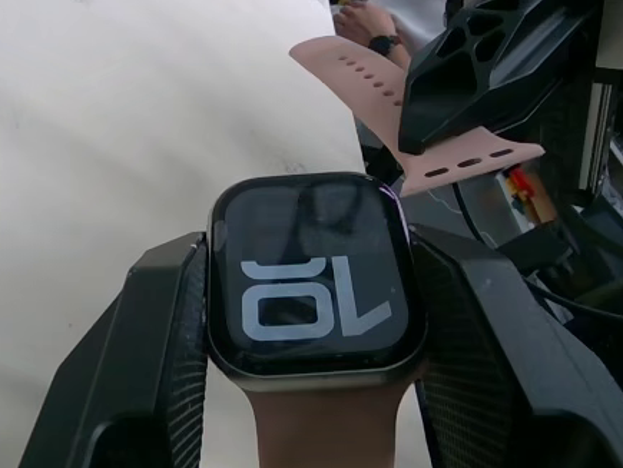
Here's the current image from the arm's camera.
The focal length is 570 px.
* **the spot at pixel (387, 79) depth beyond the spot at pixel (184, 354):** 3 inches
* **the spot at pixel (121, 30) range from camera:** 9 inches
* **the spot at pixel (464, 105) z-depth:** 5 inches
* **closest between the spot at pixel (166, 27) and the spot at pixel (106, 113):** The spot at pixel (106, 113)
